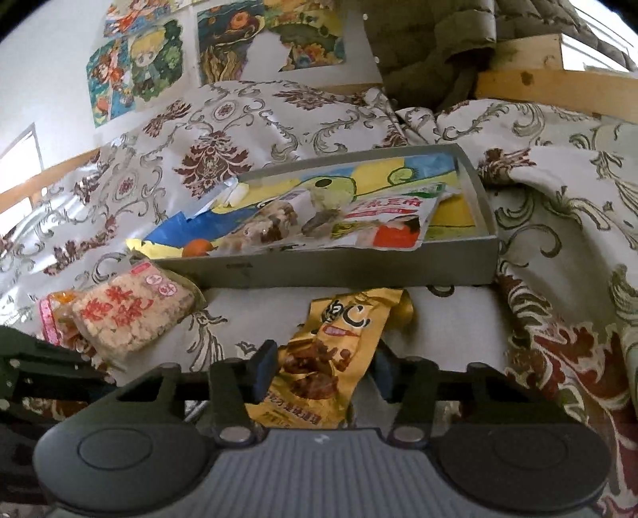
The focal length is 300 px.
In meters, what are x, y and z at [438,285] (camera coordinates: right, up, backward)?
(0.076, -0.006, -0.186)

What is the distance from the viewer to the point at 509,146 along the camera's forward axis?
27.7 cm

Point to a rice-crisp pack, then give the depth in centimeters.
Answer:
(128, 315), 18.9 centimeters

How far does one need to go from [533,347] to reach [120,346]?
0.818ft

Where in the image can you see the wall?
(53, 86)

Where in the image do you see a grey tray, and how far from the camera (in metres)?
(339, 271), 0.199 metres

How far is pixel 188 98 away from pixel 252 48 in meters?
0.379

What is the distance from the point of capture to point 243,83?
65.7 cm

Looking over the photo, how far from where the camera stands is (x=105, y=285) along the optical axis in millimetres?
204

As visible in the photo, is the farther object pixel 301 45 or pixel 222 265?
pixel 301 45

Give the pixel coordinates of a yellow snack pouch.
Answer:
(331, 359)

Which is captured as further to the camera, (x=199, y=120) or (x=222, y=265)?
(x=199, y=120)

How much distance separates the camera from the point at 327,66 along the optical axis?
2.804 feet

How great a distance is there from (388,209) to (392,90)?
58.5cm

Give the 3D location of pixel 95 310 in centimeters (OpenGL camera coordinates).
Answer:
(-17.9, -2.7, -18.0)

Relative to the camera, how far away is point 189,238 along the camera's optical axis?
0.354m

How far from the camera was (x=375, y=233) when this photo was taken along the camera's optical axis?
0.619ft

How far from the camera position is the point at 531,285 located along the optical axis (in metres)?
0.150

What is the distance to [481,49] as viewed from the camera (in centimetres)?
36.7

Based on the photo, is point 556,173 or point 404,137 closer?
point 556,173

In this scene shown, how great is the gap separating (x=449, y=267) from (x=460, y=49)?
472 millimetres
